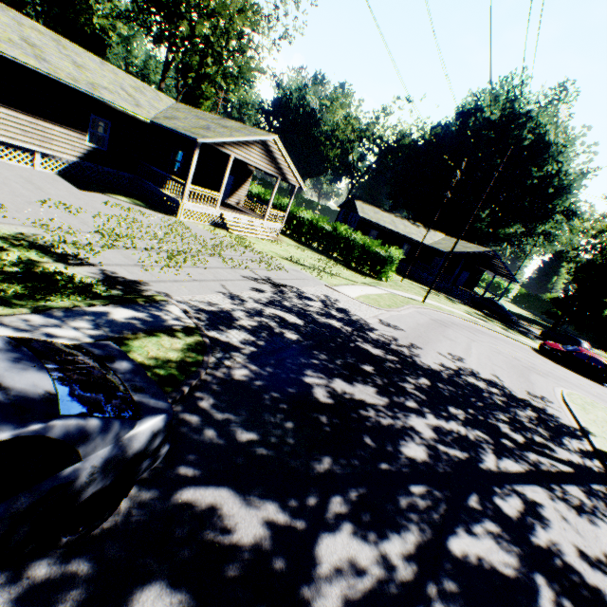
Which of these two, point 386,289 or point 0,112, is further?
point 386,289

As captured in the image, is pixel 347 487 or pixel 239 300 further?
pixel 239 300

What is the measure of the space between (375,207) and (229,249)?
31.0 meters

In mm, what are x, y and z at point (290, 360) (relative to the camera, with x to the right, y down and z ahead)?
(-334, 1496, 7914)

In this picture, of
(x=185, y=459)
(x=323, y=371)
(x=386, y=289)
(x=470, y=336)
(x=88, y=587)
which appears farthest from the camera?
(x=386, y=289)

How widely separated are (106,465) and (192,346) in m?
3.88

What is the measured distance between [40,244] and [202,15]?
42.3 metres

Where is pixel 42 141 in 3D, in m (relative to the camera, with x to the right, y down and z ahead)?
(-13.12, -8.12, 15.23)

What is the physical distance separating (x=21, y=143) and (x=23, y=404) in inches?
735

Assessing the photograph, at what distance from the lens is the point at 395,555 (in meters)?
4.21

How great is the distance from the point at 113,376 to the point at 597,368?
30398mm

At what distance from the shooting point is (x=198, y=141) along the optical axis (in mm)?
15844

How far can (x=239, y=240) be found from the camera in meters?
19.0

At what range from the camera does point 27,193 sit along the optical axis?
11.8 meters

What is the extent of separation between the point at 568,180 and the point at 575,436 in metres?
61.0

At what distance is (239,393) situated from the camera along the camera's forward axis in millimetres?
6004

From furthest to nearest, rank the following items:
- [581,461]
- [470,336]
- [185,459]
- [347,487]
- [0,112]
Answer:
[470,336] > [0,112] > [581,461] > [347,487] > [185,459]

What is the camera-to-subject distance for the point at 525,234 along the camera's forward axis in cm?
6097

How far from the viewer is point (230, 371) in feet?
21.4

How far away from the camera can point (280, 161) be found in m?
22.1

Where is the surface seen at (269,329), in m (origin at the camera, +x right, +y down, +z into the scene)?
(-1.00, 0.78, 9.05)

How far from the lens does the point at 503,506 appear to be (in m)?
5.98

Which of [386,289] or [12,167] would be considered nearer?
[12,167]
